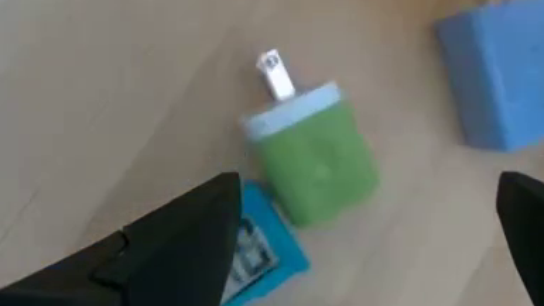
From the lens, the green block at [314, 161] is about 15cm away.
Along the camera's viewing axis, the teal packet at [262, 251] is 16cm out.
The scene depth at the point at [541, 124] is 16cm.
Of the pair the point at [475, 172] and the point at [519, 95], the one farther out is the point at [475, 172].
The camera's distance to the point at [361, 260] is greater than its distance to the point at [298, 123] by 3cm.
The point at [47, 66] is at a depth of 15cm.
From the lens, the point at [389, 79] is about 17cm away.
The real-world distance between the teal packet at [262, 251] and the green block at [314, 161] is approximately 4cm.
